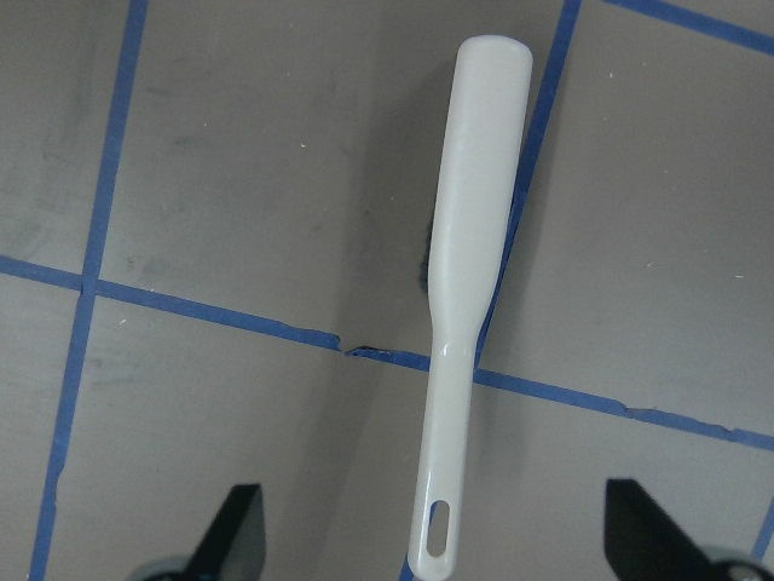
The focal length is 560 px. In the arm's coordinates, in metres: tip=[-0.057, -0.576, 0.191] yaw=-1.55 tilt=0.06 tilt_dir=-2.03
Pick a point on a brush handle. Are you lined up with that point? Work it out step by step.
Brush handle: at (487, 103)
Going straight down, the gripper lands at: (393, 346)
Error right in the picture ≈ 0.046 m
Error up in the picture ≈ 0.137 m
Picture right, in the arm's axes = (cos(yaw), sin(yaw)) = (cos(-1.55), sin(-1.55)) = (0.021, -1.000)
Picture up, in the arm's axes = (-sin(yaw), cos(yaw)) = (1.000, 0.021)
Move = error right × picture right + error up × picture up = 0.046 × (0.021, -1.000) + 0.137 × (1.000, 0.021) = (0.138, -0.043) m
New position = tip + move = (-0.057, -0.576) + (0.138, -0.043) = (0.081, -0.619) m
Distance to move = √(0.138² + (-0.043)²) = 0.145 m
Lined up (within 0.02 m)? 0.145 ≥ 0.02, so no
